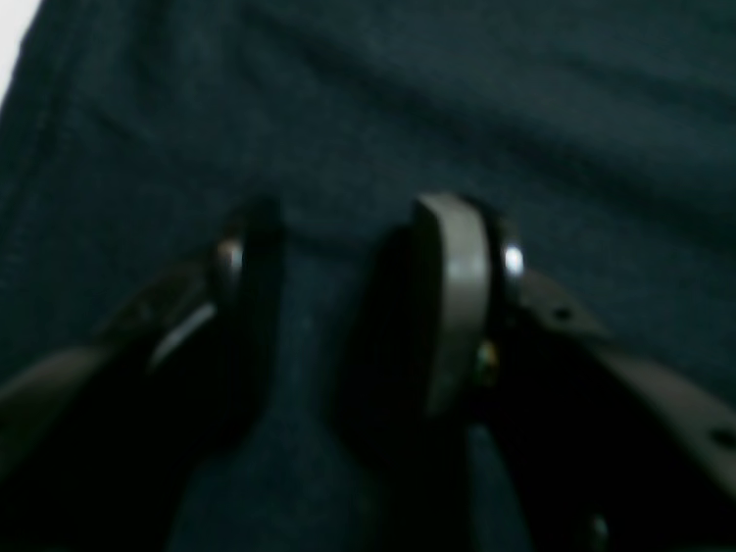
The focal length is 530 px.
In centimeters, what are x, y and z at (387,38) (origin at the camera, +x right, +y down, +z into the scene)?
(0.5, -6.3, 14.0)

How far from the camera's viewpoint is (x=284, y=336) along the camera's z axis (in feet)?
0.392

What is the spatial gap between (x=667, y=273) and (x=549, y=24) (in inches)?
3.09

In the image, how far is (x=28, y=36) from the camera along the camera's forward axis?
131 millimetres

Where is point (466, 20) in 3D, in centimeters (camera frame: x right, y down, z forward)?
(2.8, -7.4, 15.2)

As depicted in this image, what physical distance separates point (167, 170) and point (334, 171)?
0.142 ft

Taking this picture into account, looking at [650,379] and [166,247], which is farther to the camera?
[166,247]

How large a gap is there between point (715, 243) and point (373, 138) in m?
0.089

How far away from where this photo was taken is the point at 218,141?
5.32 inches

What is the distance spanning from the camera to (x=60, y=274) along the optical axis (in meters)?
0.123

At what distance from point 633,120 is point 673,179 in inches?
0.78

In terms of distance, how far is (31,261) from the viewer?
0.123 m

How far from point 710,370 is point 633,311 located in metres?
0.022

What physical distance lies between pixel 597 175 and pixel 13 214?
0.468 ft

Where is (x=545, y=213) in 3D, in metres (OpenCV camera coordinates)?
(0.044, -0.016, 0.134)

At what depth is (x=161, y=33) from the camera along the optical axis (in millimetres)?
138

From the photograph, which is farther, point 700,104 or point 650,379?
point 700,104

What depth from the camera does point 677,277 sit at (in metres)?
0.134

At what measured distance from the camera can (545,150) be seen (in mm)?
133

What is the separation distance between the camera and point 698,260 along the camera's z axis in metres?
0.134

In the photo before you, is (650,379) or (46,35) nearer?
(650,379)
